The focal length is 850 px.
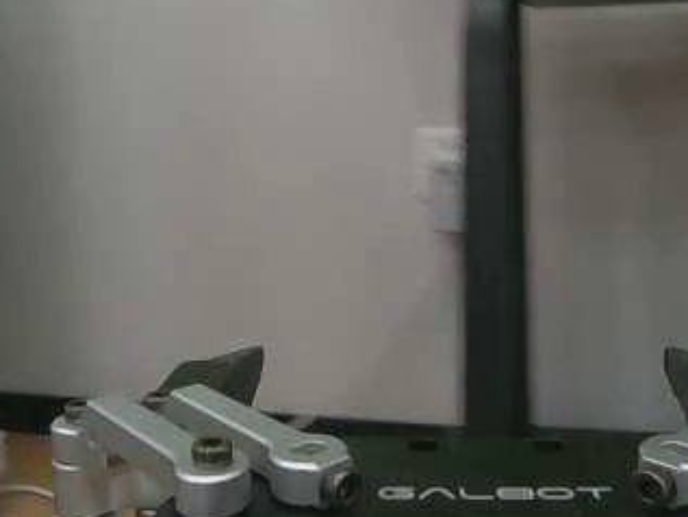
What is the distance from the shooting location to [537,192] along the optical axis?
987 mm

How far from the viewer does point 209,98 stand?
110.9cm

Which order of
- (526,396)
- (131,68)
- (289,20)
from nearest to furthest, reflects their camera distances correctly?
(526,396) < (289,20) < (131,68)

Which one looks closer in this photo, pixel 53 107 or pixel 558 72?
pixel 558 72

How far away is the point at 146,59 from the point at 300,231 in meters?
0.31

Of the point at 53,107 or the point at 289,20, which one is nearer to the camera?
the point at 289,20

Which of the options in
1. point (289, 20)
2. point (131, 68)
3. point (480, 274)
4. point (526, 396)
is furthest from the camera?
point (131, 68)

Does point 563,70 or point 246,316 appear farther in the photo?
point 246,316

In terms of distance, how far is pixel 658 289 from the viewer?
965 mm

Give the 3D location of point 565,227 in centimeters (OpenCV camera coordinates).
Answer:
(26.1, -3.7, 98.6)

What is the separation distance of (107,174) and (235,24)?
0.28 meters

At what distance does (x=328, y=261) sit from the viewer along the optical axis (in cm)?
110.1

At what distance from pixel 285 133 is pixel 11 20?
43.1 cm

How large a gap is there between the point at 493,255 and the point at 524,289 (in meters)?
0.16

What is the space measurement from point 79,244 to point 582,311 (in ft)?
2.27

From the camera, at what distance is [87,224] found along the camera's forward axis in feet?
3.99

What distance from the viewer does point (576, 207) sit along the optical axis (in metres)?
0.98

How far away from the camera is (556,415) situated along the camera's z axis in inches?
40.85

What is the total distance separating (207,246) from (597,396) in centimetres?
53.6

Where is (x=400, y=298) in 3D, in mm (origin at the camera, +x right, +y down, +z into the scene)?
(72, 50, 1078)

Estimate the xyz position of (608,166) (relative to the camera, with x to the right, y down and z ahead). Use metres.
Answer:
(0.305, -0.105, 0.953)

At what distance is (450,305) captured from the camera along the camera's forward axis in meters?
1.05

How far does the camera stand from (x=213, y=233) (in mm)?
1150
